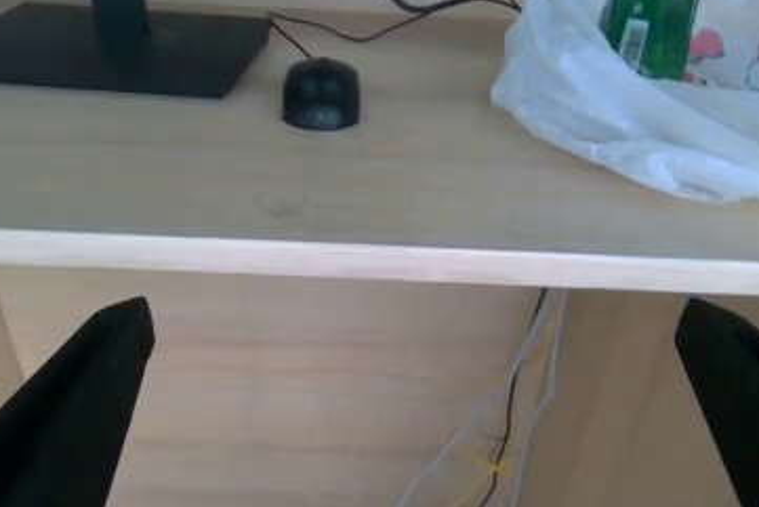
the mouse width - 2 inches
